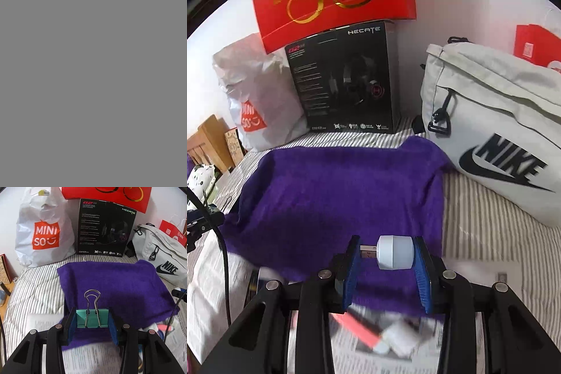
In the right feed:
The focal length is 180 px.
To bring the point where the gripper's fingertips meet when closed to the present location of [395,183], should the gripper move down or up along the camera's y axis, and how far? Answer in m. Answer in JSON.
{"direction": "up", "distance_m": 0.047}

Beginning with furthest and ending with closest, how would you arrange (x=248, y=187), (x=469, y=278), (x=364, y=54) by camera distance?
(x=248, y=187)
(x=364, y=54)
(x=469, y=278)

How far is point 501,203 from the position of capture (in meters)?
0.21

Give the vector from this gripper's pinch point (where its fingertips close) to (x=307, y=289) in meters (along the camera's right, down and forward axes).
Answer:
(-0.040, -0.001, -0.065)

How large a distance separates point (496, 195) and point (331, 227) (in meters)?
0.25

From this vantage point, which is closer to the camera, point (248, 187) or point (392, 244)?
point (392, 244)

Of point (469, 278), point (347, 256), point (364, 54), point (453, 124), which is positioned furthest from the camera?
point (364, 54)

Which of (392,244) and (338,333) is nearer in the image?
(392,244)

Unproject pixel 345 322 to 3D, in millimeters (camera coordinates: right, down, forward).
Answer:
(-32, 137, 140)

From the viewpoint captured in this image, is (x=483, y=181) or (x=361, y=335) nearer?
(x=361, y=335)

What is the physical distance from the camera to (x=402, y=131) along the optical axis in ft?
1.20

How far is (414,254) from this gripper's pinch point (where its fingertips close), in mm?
29

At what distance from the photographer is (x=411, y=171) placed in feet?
0.83

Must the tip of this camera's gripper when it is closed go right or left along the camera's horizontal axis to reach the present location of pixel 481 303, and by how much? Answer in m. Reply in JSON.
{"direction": "right", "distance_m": 0.035}

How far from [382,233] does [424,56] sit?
0.34 m

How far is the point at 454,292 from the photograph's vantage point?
5.7 centimetres

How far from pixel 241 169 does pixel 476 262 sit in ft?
1.81

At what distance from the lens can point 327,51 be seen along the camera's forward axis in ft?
0.81

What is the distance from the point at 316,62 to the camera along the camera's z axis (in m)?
0.27

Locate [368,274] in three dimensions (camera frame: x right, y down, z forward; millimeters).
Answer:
(-8, 97, 178)

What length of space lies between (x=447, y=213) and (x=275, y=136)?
402mm

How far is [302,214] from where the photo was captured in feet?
0.81

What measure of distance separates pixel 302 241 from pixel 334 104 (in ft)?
0.90

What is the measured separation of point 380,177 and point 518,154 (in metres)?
0.20

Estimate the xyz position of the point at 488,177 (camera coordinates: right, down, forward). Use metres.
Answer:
(0.158, -0.015, 0.209)

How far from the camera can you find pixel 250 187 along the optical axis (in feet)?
0.90

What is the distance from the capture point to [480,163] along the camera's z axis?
0.681 feet
